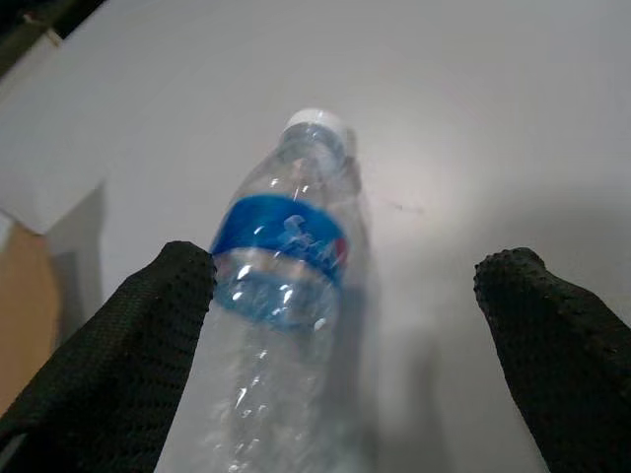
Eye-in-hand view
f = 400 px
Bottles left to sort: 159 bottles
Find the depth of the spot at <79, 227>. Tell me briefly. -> 10.9 inches, roughly.
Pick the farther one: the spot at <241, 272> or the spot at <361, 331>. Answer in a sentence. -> The more distant is the spot at <361, 331>.
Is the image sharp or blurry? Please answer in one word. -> Blurry
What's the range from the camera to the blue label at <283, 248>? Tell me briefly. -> 5.3 inches or so.
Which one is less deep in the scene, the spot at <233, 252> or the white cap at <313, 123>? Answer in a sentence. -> It's the spot at <233, 252>.
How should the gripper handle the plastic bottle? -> It should grasp the bottle gently around its body so that the thin plastic is not crushed.
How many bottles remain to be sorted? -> There are 159 bottles left to sort.
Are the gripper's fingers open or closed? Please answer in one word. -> Open
